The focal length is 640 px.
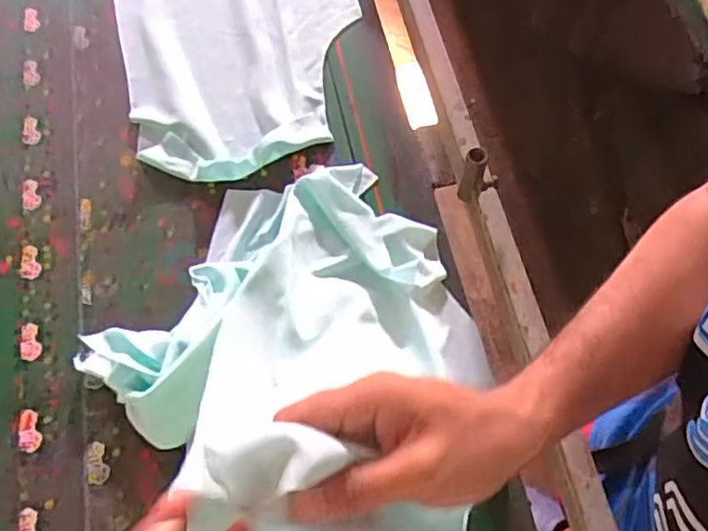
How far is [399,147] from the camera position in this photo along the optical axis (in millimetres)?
662

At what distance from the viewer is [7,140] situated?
711 mm

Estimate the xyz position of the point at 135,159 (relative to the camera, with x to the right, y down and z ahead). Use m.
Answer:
(-0.215, -0.109, 0.678)

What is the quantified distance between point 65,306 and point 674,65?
5.580 feet

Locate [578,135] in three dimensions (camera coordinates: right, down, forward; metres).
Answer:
(0.652, -0.378, 1.744)

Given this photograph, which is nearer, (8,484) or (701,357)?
(701,357)

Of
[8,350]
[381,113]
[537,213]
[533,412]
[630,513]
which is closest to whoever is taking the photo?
[533,412]

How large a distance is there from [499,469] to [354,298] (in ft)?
0.892

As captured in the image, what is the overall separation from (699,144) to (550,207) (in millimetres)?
505

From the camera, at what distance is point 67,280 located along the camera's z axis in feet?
2.087

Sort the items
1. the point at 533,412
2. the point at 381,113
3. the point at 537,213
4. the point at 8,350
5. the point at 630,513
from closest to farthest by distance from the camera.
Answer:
the point at 533,412 → the point at 630,513 → the point at 8,350 → the point at 381,113 → the point at 537,213

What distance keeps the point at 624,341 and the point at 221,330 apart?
0.308 meters

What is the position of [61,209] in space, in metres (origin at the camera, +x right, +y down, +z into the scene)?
(-0.277, -0.057, 0.668)

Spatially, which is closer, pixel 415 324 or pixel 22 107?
pixel 415 324

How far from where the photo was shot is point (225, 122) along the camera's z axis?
686 mm

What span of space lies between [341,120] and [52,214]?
0.961 feet

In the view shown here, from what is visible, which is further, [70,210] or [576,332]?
[70,210]

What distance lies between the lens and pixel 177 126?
67.3 cm

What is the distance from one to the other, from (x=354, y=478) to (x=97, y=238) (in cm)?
43.1

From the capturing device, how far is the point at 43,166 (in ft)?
2.263

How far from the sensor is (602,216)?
1774 mm

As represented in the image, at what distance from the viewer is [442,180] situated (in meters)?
0.654

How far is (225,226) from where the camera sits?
0.635 metres
